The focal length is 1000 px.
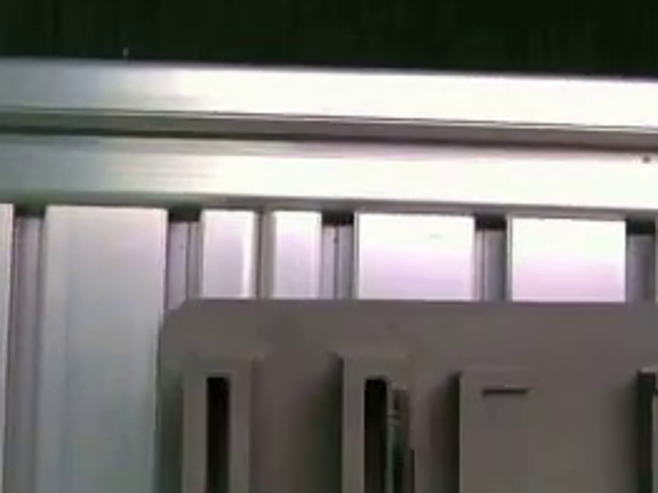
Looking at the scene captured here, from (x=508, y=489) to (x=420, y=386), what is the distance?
1.29 inches

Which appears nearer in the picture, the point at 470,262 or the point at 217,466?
the point at 217,466

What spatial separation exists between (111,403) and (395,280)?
7.8 cm

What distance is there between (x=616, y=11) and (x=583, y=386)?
94.1cm

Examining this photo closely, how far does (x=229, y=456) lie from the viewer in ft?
0.727

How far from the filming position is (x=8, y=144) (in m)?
0.258

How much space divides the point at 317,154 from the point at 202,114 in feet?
0.103

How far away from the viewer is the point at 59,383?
25.1 cm

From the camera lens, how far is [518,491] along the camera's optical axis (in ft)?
0.772

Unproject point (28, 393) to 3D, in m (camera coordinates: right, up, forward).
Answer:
(-0.076, -0.037, 0.251)

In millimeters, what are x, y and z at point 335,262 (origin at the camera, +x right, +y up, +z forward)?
(2, -4, 258)

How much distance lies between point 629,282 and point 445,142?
0.199ft

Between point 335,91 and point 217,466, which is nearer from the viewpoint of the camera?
point 217,466

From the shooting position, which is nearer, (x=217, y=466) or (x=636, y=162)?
(x=217, y=466)

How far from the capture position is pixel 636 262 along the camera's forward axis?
261 mm

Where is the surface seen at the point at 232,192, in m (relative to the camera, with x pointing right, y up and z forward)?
(-0.025, 0.014, 0.257)

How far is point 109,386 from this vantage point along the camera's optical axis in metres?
0.251

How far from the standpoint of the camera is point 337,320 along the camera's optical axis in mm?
248

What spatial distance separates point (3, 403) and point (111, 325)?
3.4 centimetres

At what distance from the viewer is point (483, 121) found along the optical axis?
25.9 cm

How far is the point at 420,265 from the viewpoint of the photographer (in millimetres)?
256
